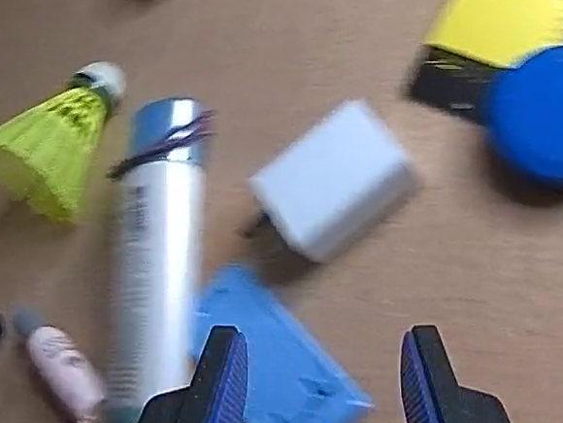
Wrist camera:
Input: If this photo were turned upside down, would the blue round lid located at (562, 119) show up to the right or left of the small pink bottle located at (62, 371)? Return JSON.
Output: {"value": "left"}
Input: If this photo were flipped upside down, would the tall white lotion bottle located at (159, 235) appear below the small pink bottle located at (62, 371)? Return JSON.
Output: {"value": "yes"}
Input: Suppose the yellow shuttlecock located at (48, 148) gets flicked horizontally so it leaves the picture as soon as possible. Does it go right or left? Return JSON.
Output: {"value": "left"}
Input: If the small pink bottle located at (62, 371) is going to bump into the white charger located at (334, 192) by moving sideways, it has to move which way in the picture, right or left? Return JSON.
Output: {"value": "right"}
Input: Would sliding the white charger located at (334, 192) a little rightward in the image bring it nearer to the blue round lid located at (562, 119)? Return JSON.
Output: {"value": "yes"}
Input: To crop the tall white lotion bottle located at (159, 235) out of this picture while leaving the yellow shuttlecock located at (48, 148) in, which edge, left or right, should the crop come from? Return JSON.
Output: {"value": "right"}
